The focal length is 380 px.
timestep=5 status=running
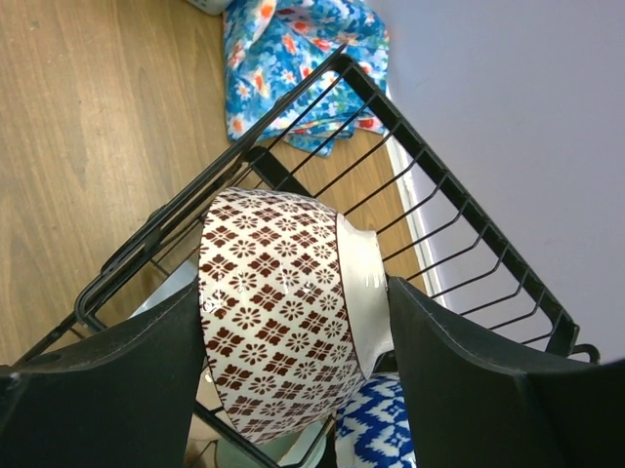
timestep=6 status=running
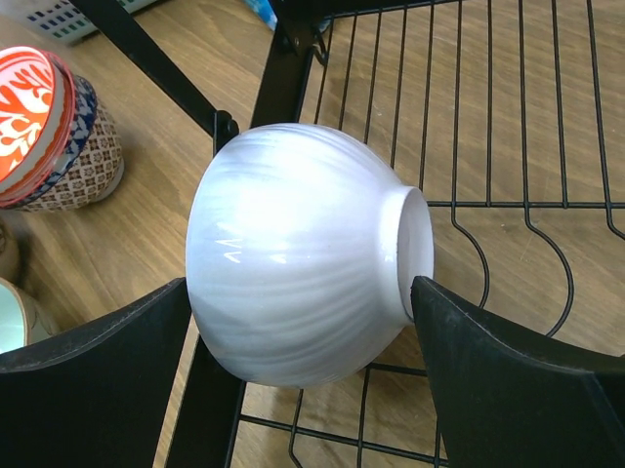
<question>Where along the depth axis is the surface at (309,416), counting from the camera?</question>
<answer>8.5 in.</answer>
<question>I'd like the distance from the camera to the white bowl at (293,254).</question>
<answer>4.8 in.</answer>
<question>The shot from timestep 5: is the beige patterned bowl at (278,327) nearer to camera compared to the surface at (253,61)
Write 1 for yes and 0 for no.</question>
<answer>1</answer>
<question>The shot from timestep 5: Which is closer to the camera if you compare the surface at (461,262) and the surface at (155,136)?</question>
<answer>The surface at (155,136).</answer>
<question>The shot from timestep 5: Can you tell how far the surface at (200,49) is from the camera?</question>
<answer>18.0 in.</answer>
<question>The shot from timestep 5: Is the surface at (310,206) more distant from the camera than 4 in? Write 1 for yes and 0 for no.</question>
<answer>1</answer>
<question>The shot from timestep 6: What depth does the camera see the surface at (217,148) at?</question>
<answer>6.3 in.</answer>
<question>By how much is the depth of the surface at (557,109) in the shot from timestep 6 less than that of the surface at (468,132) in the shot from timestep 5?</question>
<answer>9.6 in.</answer>
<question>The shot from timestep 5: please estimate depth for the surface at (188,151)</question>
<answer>17.0 in.</answer>
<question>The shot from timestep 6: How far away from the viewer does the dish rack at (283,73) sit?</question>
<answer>9.1 in.</answer>
